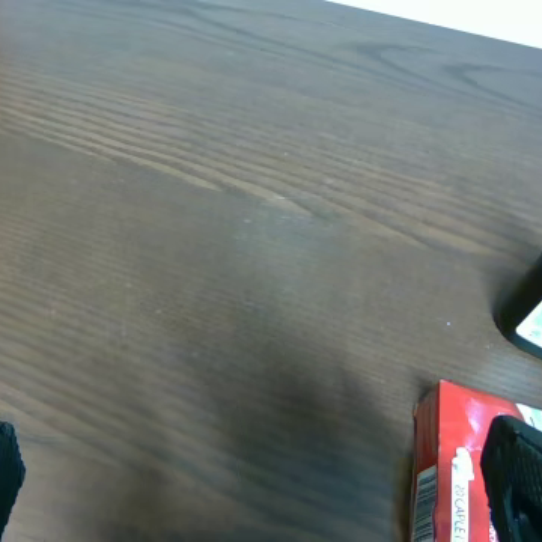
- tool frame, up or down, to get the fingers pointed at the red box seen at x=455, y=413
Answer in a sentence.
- In the tool frame, the vertical direction toward the red box seen at x=455, y=413 is down.
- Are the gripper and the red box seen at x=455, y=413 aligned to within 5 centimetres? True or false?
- False.
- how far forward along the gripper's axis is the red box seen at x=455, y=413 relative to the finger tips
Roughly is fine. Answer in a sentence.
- The along-axis distance from the fingertips to the red box seen at x=455, y=413 works out to 0.09 metres.
